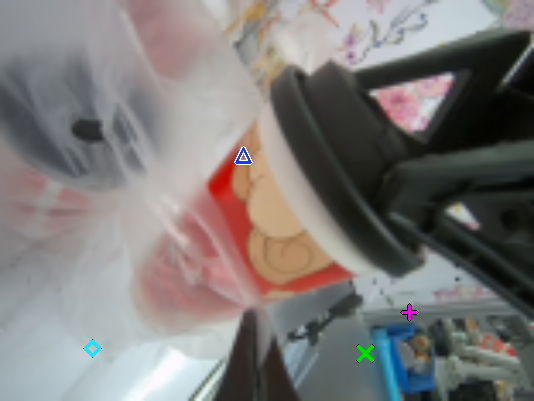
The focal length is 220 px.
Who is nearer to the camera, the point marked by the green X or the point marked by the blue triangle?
In this photo, of the point marked by the green X and the point marked by the blue triangle, the one closer to the camera is the point marked by the blue triangle.
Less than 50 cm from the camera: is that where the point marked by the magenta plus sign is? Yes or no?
no
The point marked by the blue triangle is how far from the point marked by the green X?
The point marked by the green X and the point marked by the blue triangle are 82.9 cm apart.
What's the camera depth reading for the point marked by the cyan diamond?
The point marked by the cyan diamond is at a depth of 22.7 cm.
